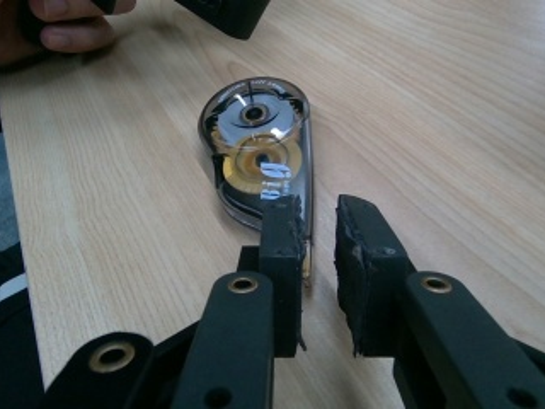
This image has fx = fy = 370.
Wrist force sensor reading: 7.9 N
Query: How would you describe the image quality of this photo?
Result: Slightly soft and grainy, but clear enough
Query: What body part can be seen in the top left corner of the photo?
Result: Part of a person's hand
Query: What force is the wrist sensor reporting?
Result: 7.9 N
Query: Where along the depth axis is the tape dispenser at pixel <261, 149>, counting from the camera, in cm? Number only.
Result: 14.6
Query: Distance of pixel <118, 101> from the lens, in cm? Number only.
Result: 20.8
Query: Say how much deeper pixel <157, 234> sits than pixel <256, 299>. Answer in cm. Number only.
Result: 8.3
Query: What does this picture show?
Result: A black two-jawed gripper is reaching toward a small clear-cased tape dispenser on a light wood-grain surface, with part of a person's hand at the top left.
